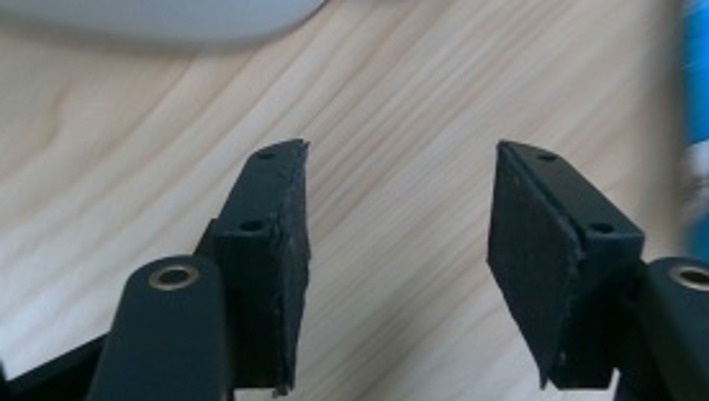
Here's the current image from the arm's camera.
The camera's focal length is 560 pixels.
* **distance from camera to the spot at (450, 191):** 154 mm.
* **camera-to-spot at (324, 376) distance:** 128 mm.
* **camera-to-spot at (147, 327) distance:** 66 mm.
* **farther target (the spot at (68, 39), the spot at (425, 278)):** The spot at (68, 39).
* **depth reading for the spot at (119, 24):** 160 mm.
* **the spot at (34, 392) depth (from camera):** 66 mm.
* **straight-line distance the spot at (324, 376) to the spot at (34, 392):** 72 mm.
